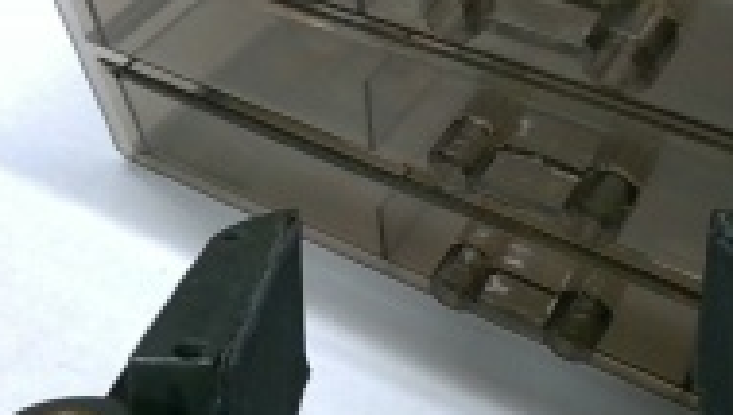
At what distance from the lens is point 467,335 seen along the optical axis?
184 millimetres

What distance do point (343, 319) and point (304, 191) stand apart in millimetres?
30

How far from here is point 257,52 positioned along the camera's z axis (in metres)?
0.17

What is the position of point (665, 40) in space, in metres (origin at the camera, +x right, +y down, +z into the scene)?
(0.040, -0.022, 0.110)

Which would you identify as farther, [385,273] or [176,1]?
[385,273]

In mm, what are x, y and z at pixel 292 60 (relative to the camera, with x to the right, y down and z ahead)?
(-14, -28, 164)

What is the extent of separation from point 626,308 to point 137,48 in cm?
11.8

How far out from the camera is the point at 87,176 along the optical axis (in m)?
0.23

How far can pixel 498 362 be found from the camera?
0.18 m

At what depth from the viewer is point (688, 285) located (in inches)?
5.74

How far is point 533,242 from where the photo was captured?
6.20 inches

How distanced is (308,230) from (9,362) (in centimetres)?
7.2

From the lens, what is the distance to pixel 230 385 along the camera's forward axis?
0.07 m

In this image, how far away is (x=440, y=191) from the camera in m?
0.17

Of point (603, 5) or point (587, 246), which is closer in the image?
point (603, 5)

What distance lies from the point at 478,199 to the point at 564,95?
0.04 meters

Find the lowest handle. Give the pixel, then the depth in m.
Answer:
[521,292], 0.169 m

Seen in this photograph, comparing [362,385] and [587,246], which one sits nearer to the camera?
[587,246]
